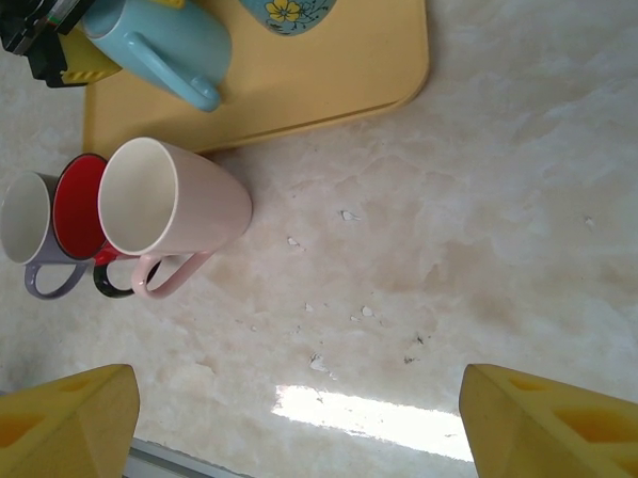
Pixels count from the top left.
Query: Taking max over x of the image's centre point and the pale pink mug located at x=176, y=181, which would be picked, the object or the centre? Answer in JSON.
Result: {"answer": "the centre"}
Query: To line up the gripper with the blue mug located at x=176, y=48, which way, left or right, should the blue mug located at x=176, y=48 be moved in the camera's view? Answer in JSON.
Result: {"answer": "right"}
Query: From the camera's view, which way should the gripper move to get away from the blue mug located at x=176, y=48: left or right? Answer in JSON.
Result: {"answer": "right"}
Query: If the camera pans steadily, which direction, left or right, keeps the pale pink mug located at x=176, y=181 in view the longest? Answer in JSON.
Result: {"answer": "left"}
